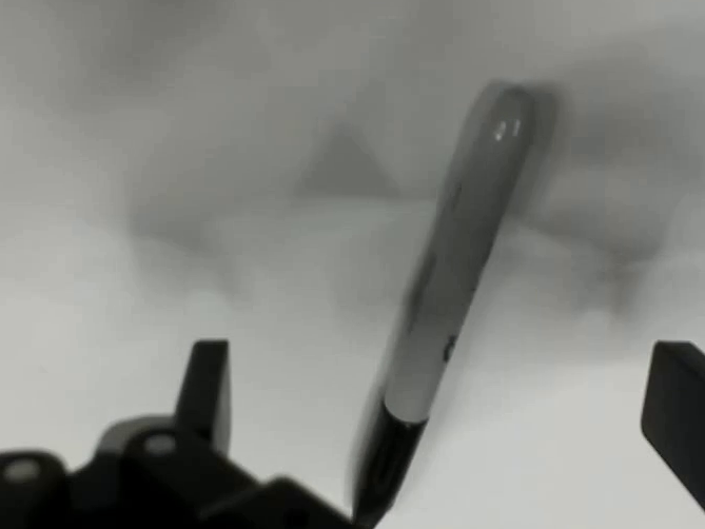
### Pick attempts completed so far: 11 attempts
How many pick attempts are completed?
11 attempts have been completed so far.

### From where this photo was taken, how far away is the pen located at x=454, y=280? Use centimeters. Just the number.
17.5

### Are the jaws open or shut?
Wide open

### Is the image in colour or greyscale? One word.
Greyscale

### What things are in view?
A marker pen with a dark end, a pale surface and parts of a black gripper are in view.

